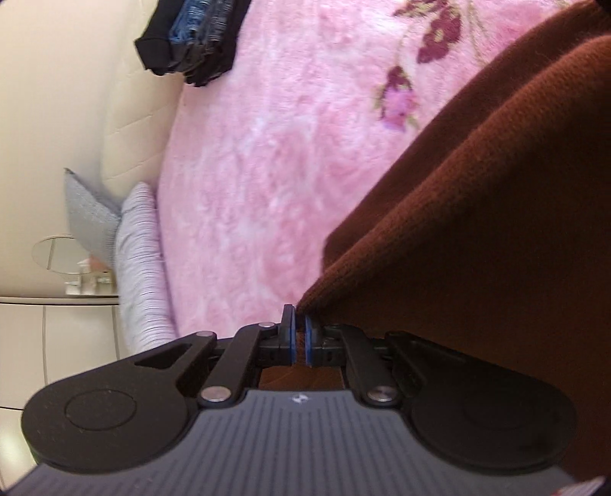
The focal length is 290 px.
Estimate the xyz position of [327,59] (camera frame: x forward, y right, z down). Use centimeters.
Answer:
(20.6, 2.3, -16.0)

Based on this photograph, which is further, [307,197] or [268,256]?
[268,256]

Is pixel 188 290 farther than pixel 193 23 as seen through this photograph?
Yes

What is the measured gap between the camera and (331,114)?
20.6 centimetres

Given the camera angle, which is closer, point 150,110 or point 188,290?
point 188,290

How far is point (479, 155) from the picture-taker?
64 mm

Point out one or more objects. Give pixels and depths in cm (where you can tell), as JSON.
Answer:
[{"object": "small round table", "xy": [57, 252], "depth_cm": 132.2}, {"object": "walls", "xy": [57, 95]}, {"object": "grey pillow", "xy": [90, 214], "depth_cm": 92.8}, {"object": "padded headboard", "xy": [130, 115], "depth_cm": 76.1}, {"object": "fluffy pink blanket", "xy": [260, 160], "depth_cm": 31.2}]

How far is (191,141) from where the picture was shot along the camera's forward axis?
0.605 meters

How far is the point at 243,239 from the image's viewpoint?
0.348m

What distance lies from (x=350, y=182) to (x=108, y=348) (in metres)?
2.195

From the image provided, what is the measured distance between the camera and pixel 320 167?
22.0 centimetres

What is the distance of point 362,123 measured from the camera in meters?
0.178

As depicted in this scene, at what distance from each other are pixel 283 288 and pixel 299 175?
10.7 cm

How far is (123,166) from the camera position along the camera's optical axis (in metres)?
0.901

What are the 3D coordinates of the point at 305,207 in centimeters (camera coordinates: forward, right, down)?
(23.9, 0.5, -3.2)

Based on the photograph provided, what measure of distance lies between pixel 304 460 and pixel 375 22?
0.787 feet

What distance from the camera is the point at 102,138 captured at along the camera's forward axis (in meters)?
0.873

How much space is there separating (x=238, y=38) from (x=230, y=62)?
4.8 centimetres
